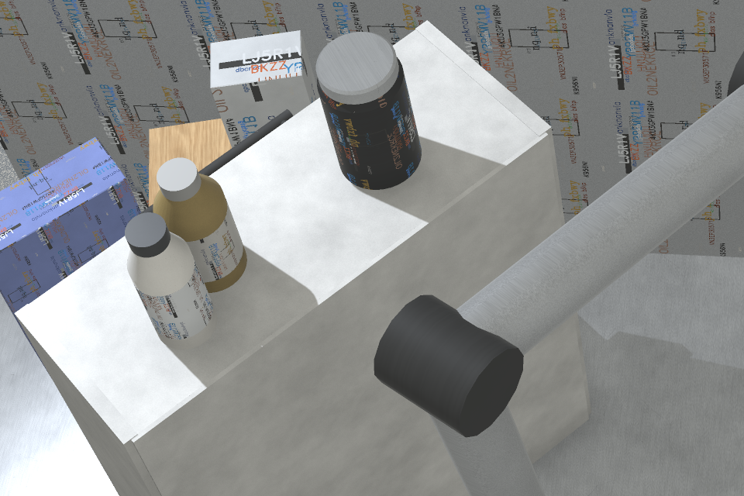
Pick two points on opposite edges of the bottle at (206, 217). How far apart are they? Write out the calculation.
Physical span ≈ 4.2 cm
Opposite edges: (180, 236), (227, 203)
Span in the image = √((227 - 180)² + (236 - 203)²) = 57 px
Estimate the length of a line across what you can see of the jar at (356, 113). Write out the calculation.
Physical span ≈ 6.4 cm
Opposite edges: (327, 121), (409, 100)
Span in the image = √((409 - 327)² + (121 - 100)²) = 85 px
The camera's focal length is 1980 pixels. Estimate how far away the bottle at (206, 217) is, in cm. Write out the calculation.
Distance = focal length × physical span / span in the image = 1980 × 4.2 / 57 = 145.9 cm
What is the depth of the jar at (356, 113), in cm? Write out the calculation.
Distance = focal length × physical span / span in the image = 1980 × 6.4 / 85 = 149.1 cm
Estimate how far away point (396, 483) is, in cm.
174.1
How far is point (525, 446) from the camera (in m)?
1.858
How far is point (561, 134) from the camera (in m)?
2.354
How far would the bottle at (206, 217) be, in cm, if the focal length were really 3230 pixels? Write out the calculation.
Distance = focal length × physical span / span in the image = 3230 × 4.2 / 57 = 238.0 cm
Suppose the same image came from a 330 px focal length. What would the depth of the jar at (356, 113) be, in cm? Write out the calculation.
Distance = focal length × physical span / span in the image = 330 × 6.4 / 85 = 24.8 cm
